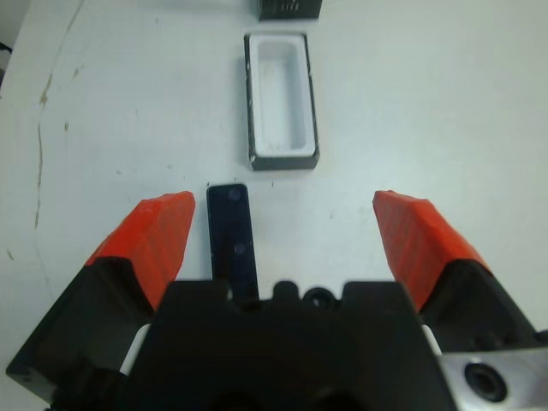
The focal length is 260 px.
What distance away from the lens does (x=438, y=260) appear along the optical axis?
0.078m

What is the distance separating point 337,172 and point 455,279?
0.426 ft

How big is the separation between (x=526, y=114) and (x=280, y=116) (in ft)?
0.700

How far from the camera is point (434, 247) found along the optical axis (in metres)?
0.080

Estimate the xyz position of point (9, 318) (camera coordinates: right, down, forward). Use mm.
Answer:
(-174, 61, 157)

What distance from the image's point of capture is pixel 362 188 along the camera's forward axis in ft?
0.625

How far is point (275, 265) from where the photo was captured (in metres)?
0.175

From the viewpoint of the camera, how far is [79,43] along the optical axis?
199mm

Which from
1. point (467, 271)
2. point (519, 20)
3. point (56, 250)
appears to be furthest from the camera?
point (519, 20)

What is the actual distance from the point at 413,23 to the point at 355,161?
0.149m

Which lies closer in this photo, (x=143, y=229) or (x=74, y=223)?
(x=143, y=229)

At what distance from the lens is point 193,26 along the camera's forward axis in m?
0.210

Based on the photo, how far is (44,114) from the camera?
0.185 metres

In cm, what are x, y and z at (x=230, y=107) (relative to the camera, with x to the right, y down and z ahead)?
(-4.0, -8.8, 19.7)

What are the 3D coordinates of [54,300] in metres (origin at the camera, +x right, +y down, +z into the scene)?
(-0.146, 0.050, 0.161)

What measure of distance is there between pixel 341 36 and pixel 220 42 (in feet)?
0.335

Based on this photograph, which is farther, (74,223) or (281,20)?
(281,20)

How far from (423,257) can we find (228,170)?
142mm

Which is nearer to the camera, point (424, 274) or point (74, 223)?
point (424, 274)

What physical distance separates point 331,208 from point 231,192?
0.237ft

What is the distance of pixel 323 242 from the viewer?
18.0 centimetres

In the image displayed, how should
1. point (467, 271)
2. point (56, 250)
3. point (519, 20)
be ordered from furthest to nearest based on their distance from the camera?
1. point (519, 20)
2. point (56, 250)
3. point (467, 271)

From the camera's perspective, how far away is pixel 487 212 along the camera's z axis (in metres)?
0.194
